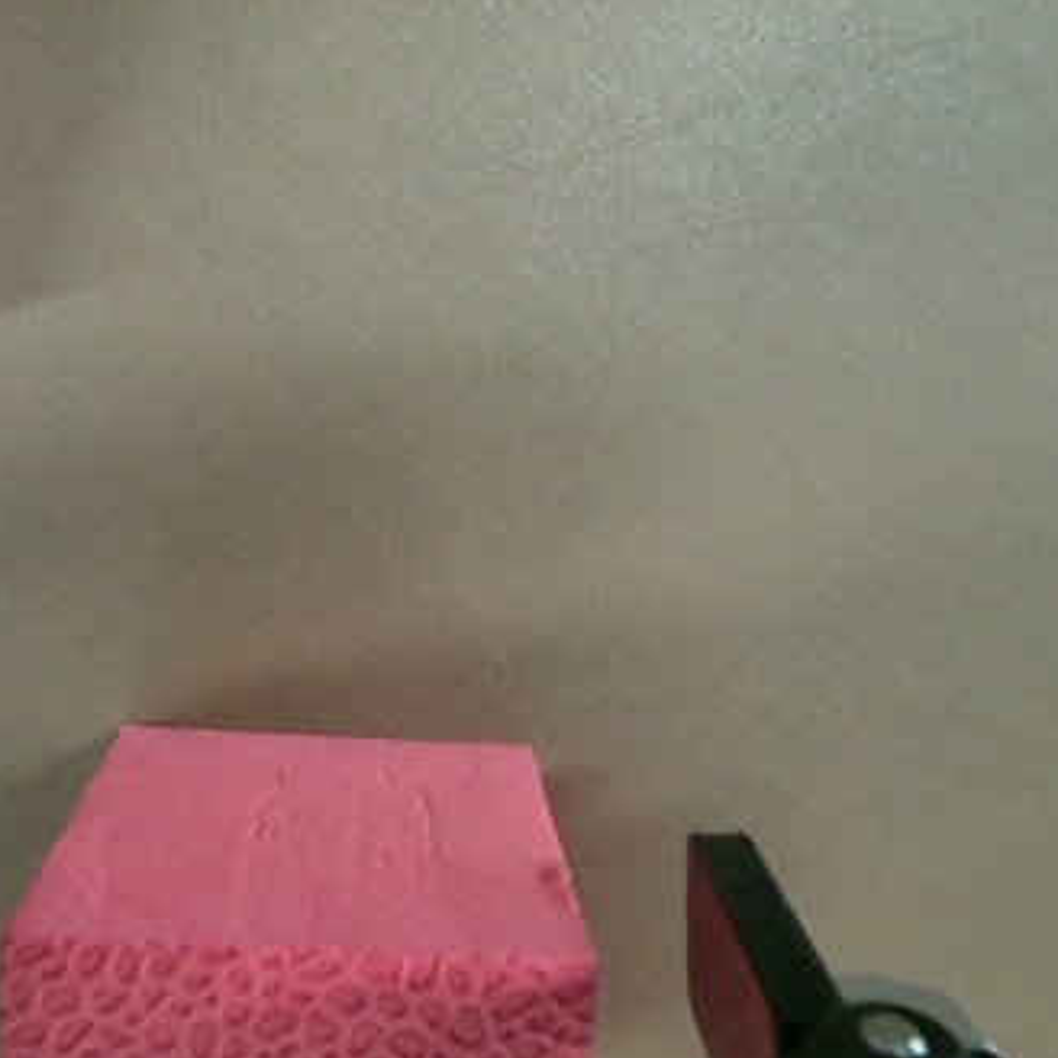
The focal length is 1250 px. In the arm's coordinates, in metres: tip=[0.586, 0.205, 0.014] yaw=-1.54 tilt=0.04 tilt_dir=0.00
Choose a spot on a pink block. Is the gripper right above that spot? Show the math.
Pink block: pixel (298, 953)
Where the gripper would land: (328, 862)
Gap right in the picture ≈ -0.001 m
Gap up in the picture ≈ 0.010 m, after correcting for the viewing angle (in raw pixels, the point is below the landing spot)
Picture right, in the arm's axes = (cos(yaw), sin(yaw)) = (cos(-1.54), sin(-1.54)) = (0.031, -1.000)
Picture up, in the arm's axes = (-sin(yaw), cos(yaw)) = (1.000, 0.031)
Move = gap right * picture right + gap up * picture up = -0.001 * (0.031, -1.000) + 0.010 * (1.000, 0.031) = (0.010, 0.001) m
Goal = tip + move = (0.586, 0.205) + (0.010, 0.001) = (0.596, 0.206) m
Distance to move = sqrt(0.010^2 + 0.001^2) = 0.010 m
Lined up (within 0.02 m)? 0.010 < 0.02, so yes
